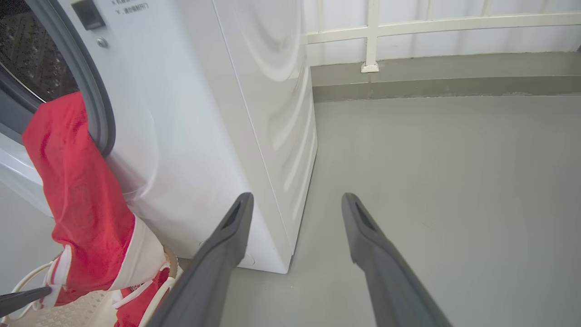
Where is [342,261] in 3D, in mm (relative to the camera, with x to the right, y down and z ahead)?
(103, 193, 427)

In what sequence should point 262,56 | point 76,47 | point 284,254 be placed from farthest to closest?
1. point 284,254
2. point 262,56
3. point 76,47

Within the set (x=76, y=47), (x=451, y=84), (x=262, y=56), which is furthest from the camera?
(x=451, y=84)

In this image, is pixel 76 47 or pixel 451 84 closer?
pixel 76 47

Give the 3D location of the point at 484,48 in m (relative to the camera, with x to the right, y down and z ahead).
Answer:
(0.767, -0.447, 0.844)

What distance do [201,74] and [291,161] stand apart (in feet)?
0.84

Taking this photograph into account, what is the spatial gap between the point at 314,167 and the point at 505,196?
0.43 m

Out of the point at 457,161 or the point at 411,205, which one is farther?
the point at 457,161

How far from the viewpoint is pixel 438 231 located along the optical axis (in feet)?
1.43

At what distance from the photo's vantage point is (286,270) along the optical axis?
405 mm

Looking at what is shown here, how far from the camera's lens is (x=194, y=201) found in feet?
0.98

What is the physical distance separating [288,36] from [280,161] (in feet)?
0.69

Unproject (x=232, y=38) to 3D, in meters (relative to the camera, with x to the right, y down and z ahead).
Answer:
(-0.054, -0.114, 0.205)

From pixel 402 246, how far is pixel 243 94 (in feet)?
1.33

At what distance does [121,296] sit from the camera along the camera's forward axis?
41.4 centimetres

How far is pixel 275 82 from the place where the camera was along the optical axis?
31.5cm

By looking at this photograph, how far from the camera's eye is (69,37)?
0.620 feet

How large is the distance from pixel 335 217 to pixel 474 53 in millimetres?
919

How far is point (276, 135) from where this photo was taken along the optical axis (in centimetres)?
33.1

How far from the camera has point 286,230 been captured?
396mm

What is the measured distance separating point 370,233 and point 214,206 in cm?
25.3

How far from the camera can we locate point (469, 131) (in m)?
0.64

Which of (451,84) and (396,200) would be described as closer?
(396,200)
